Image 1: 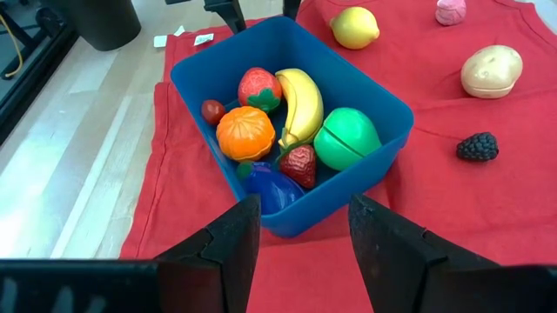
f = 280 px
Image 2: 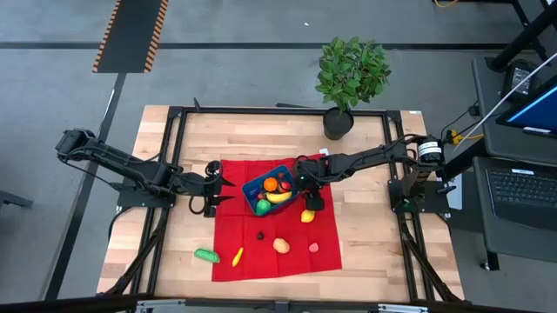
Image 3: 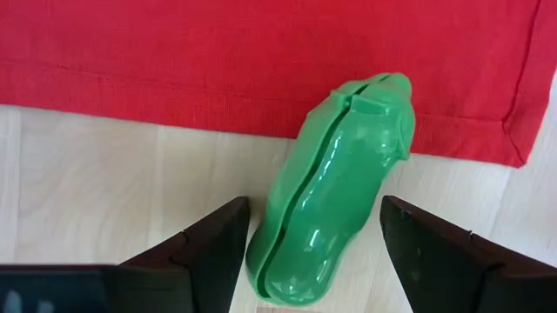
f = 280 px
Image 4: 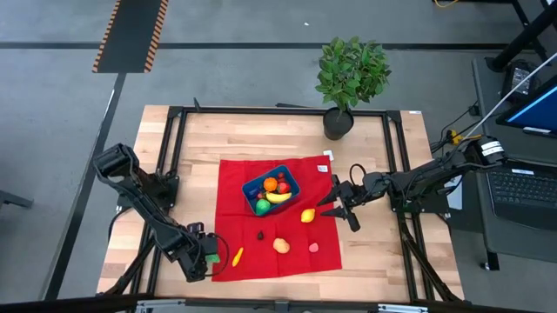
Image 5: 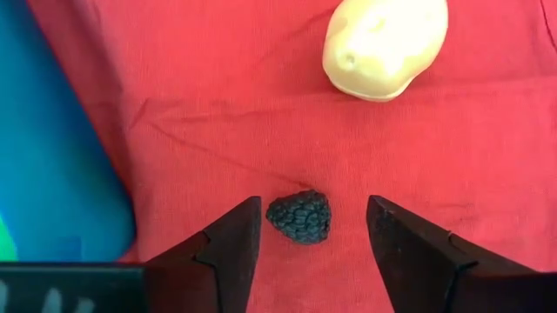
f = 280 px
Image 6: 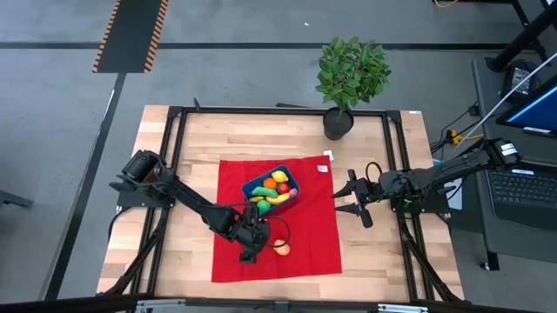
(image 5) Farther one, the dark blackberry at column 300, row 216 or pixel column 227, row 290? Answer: the dark blackberry at column 300, row 216
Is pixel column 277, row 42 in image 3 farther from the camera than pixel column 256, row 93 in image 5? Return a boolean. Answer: false
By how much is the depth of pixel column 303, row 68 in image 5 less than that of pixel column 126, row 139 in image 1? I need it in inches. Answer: 7.0 inches
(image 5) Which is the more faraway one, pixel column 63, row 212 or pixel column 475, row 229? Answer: pixel column 475, row 229
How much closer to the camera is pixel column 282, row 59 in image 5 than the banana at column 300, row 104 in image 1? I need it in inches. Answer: 4.5 inches
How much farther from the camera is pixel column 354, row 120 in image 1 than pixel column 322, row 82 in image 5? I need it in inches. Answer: 2.9 inches
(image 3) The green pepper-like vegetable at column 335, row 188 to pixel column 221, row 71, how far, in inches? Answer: about 2.1 inches
